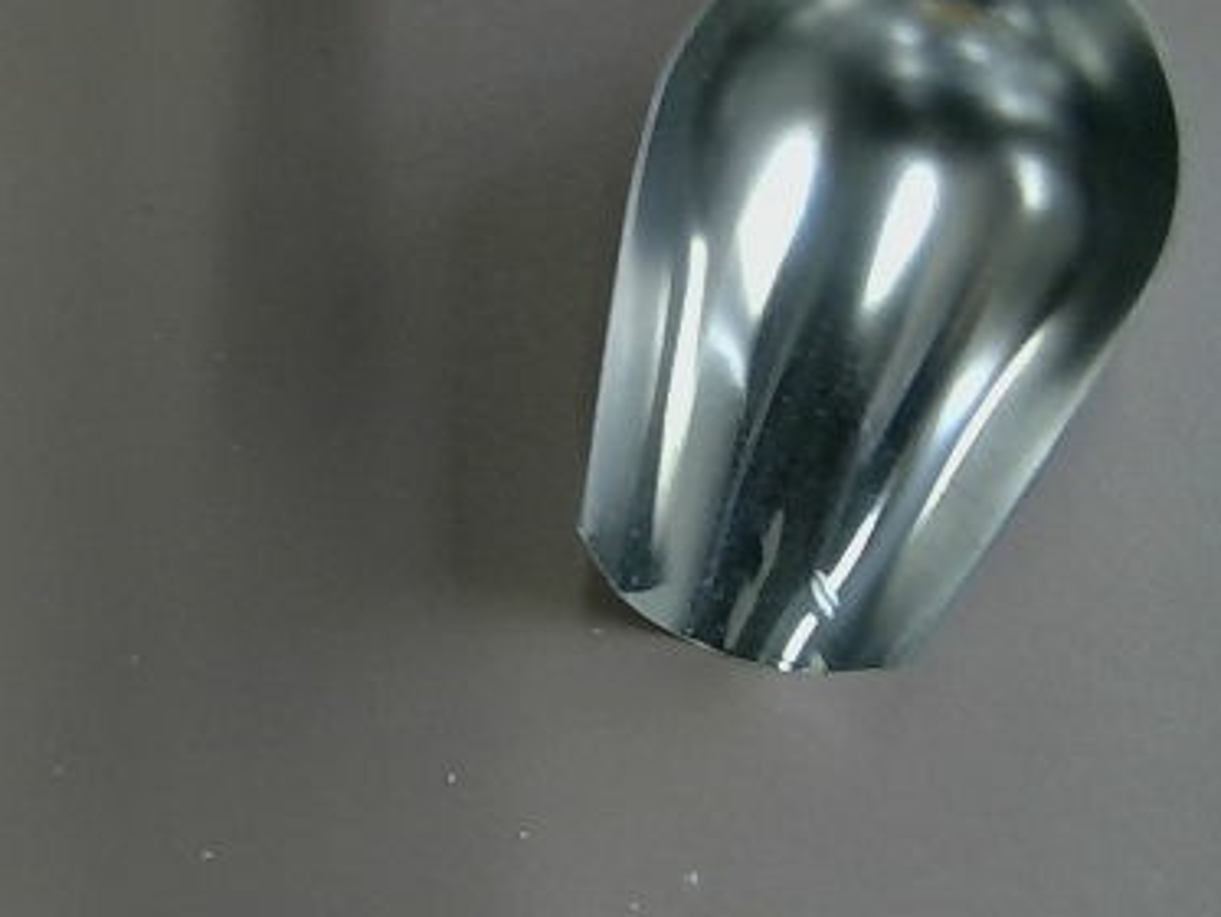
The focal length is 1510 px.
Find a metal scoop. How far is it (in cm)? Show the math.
Pixel: (901, 201)
Opposite edges: (692, 33), (1147, 272)
Size in pixels = √((1147 − 692)² + (272 − 33)²) = 514 px
Real size ≈ 9.5 cm
Distance = focal length × real size / size in pixels = 1510 × 9.5 / 514 = 27.9 cm
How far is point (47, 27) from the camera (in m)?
0.336
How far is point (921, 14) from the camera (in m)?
0.285
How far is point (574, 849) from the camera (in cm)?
31.6
